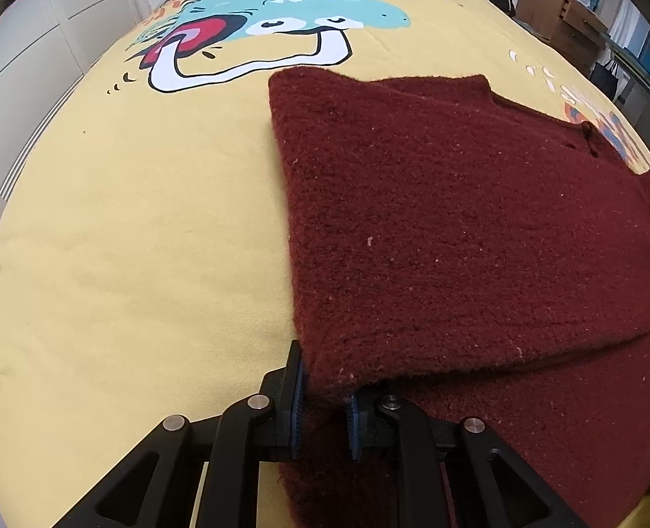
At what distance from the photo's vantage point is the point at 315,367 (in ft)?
0.28

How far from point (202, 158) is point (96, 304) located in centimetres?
12.3

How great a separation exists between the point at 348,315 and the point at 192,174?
5.66 inches

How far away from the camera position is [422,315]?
9.4 centimetres

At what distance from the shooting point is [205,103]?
0.658ft

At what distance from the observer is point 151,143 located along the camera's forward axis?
0.18 metres

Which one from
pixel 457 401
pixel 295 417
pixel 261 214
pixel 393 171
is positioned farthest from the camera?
pixel 261 214

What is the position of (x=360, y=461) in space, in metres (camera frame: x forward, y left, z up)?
(0.068, -0.011, -0.059)

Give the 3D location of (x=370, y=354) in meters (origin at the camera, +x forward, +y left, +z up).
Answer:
(0.085, -0.014, -0.029)

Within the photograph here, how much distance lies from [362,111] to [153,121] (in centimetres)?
19.7

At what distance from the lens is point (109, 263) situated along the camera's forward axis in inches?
5.63

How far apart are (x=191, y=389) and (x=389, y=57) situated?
334mm

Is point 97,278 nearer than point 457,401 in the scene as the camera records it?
No

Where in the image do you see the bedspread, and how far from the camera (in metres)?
(138, 242), 0.147 metres

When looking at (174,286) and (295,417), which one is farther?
(174,286)

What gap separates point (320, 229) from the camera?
109mm

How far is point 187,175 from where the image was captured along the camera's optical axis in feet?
0.54

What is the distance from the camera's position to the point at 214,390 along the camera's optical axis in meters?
0.12
